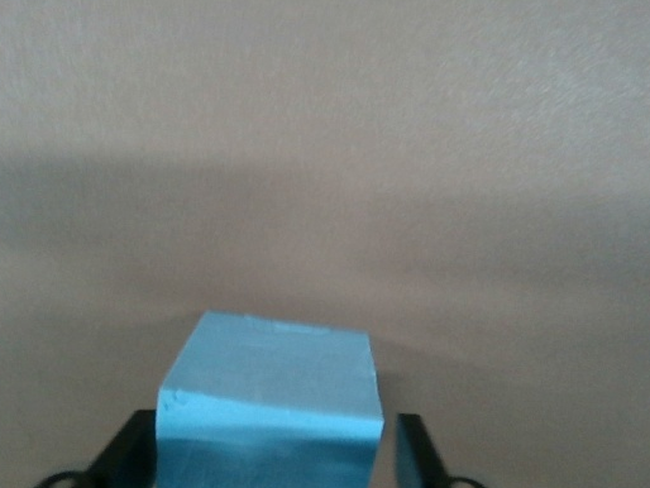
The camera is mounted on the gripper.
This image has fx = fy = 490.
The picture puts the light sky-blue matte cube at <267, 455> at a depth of 4.9 in.
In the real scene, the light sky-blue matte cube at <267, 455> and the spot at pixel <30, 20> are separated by 5.7 in, point to point.
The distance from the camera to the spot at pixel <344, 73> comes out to 5.9 in.
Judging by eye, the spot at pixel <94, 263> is 6.3 in from the camera.
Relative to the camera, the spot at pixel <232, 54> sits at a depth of 5.9 in.
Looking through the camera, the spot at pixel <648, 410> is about 6.7 in away.
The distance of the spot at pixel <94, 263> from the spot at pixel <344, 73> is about 4.0 in.
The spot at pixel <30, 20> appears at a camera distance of 5.7 in.
